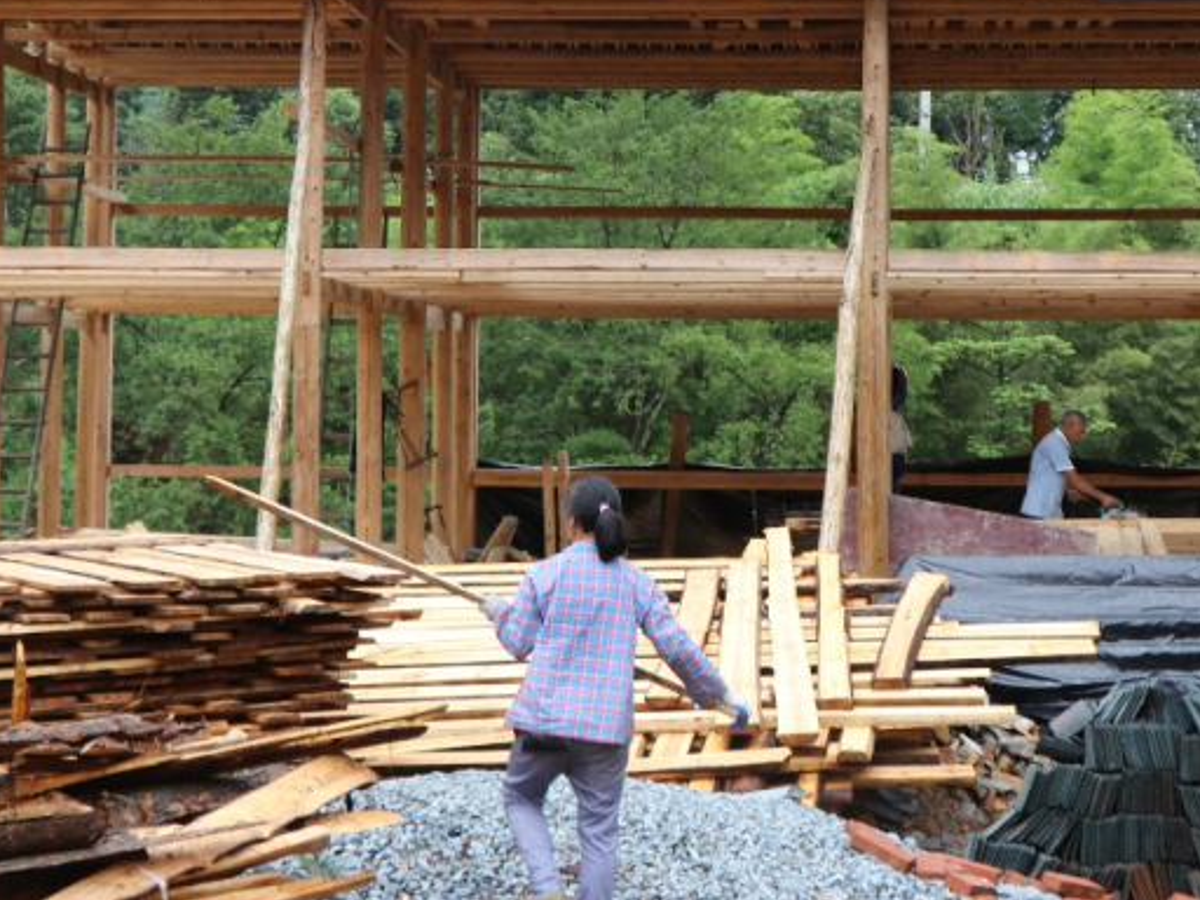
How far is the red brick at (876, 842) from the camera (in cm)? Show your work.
Edge pixels: (844, 828), (914, 863)
Physical size ≈ 34.7 cm
Size in the image = √((914 - 844)² + (863 - 828)²) = 78 px
Focal length ≈ 2010 px
Distance from the camera = focal length · physical size / size in the image = 2010 · 34.7 / 78 = 894.2 cm
